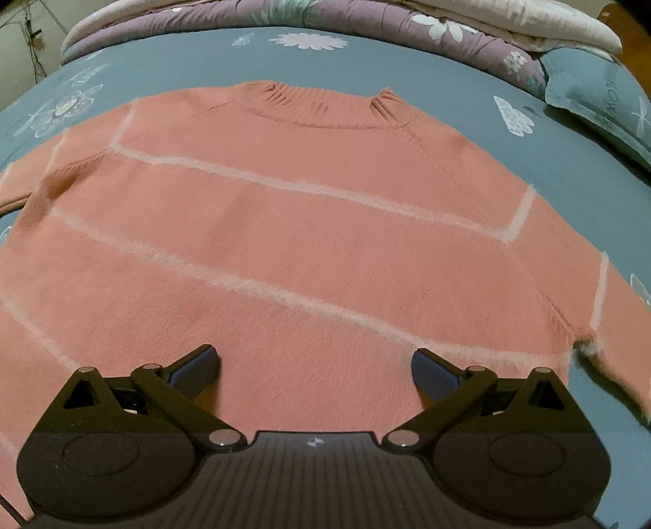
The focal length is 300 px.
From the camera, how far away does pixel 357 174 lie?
216mm

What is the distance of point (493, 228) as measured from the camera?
0.193 meters

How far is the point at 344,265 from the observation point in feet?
0.569

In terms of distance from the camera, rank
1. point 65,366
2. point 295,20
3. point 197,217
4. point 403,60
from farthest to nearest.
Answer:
point 295,20
point 403,60
point 197,217
point 65,366

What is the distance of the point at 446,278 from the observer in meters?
0.170

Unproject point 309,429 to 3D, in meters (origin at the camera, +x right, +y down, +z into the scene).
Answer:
(-0.002, 0.067, 0.126)

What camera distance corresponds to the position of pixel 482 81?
1.376 feet

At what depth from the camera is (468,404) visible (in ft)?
0.223

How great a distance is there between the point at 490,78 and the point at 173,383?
699mm

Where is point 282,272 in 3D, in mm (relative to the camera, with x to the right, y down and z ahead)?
(-18, -5, 170)

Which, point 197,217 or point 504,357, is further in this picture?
point 197,217

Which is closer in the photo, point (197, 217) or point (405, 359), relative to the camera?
point (405, 359)

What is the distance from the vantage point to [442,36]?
44.5 cm

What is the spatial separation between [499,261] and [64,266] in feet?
1.005

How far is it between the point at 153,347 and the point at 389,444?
0.133 meters

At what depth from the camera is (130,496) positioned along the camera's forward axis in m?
0.034

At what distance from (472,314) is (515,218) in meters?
0.111

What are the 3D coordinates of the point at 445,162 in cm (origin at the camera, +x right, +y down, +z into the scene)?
(11.4, -10.2, 23.3)

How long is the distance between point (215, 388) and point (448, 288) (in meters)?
0.138

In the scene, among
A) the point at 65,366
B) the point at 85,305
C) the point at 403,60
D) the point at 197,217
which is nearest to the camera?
the point at 65,366

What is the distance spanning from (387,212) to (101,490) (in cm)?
20.2

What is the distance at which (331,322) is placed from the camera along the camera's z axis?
0.507ft

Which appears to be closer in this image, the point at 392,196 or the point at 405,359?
the point at 405,359
